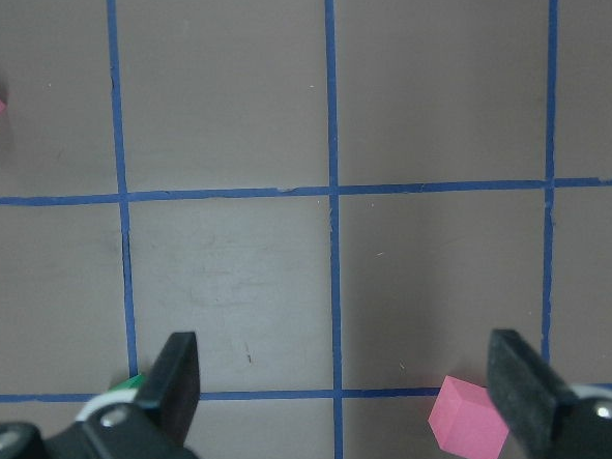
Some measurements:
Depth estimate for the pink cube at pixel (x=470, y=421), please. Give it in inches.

Roughly 19.8 in.

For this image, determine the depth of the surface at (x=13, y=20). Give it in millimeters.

Maybe 526 mm.

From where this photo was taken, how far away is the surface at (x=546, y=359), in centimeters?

About 55.6 cm.

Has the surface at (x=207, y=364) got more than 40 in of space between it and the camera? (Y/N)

N

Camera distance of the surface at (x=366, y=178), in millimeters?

Somewhere near 538 mm.

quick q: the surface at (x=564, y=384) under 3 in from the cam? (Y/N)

N

